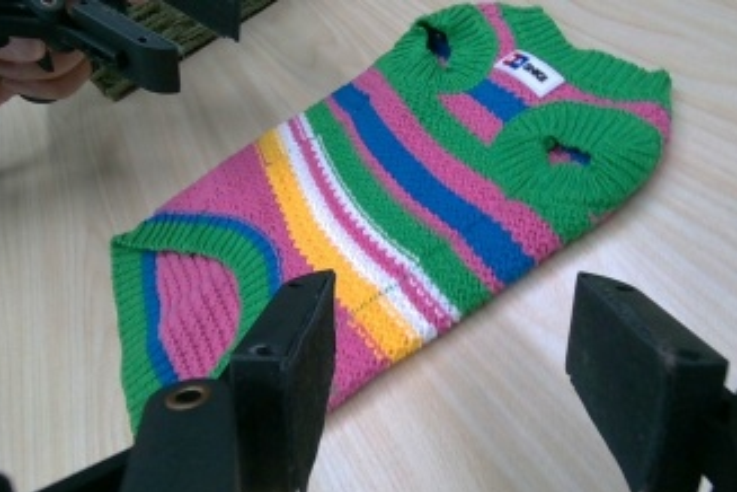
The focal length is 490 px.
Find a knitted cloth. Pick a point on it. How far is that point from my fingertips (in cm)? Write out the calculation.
Where the fingertips would meet: pixel (443, 308), depth ≈ 11.2 cm
Knitted cloth: pixel (420, 186), depth ≈ 21.3 cm
Ahead = object depth - fingertip depth = 21.3 - 11.2 = 10.1 cm
Right of the fingertips ≈ -0.2 cm
Down from the fingertips ≈ -4.6 cm
Distance = √(ahead² + right² + down²) = √(10.1² + (-0.2)² + (-4.6)²) = 11.1 cm
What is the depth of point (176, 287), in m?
0.24
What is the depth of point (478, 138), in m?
0.22
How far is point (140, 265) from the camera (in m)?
0.25
